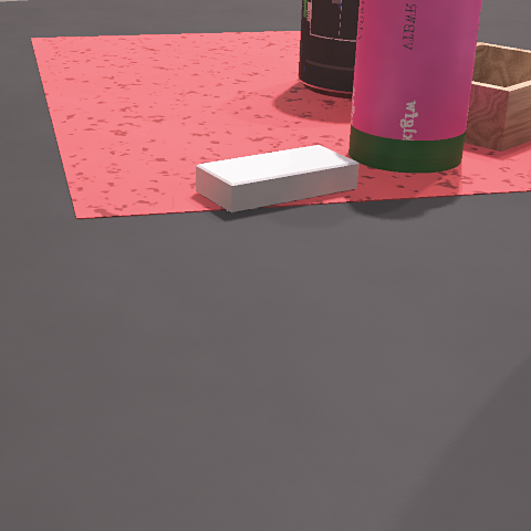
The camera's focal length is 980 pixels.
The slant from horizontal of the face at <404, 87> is 90 degrees.
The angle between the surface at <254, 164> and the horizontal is 0 degrees.
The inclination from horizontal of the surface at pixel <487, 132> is 90 degrees.
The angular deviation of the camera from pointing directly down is 66 degrees.
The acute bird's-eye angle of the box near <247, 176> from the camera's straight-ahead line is 56 degrees.
